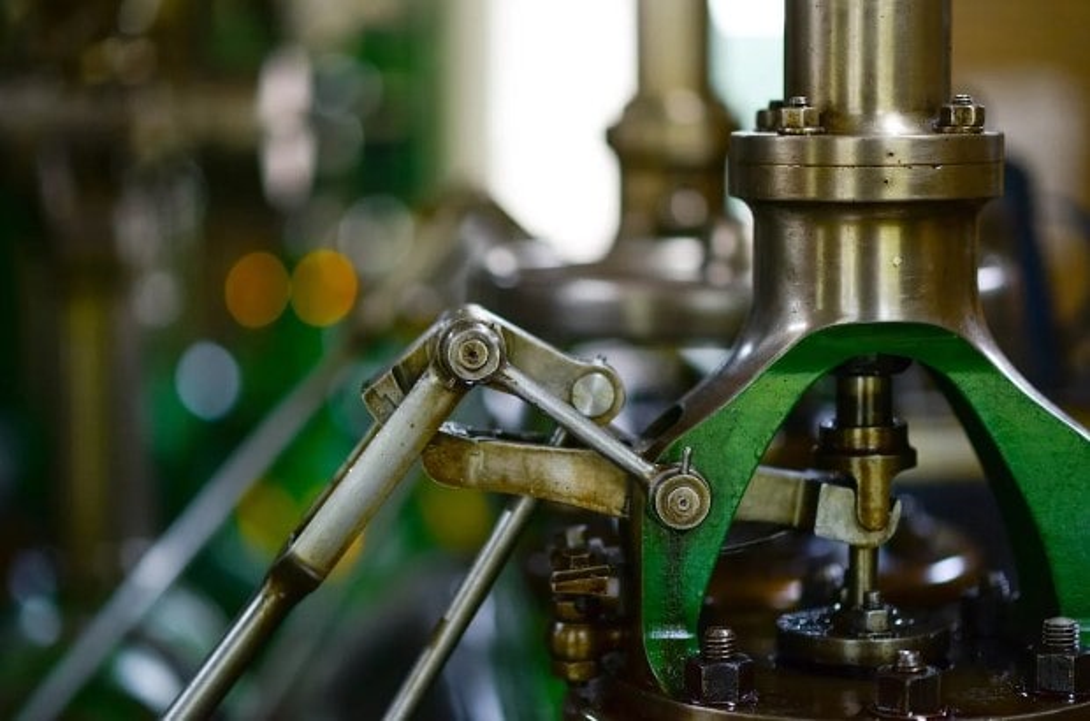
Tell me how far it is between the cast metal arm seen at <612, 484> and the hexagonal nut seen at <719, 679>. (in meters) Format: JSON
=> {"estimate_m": 0.09}
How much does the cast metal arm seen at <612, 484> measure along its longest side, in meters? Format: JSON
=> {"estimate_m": 0.18}
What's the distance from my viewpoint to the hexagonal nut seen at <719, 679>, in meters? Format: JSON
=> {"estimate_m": 1.23}
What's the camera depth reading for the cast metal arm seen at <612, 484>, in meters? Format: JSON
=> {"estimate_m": 1.27}
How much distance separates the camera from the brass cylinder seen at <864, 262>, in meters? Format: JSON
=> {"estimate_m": 1.25}
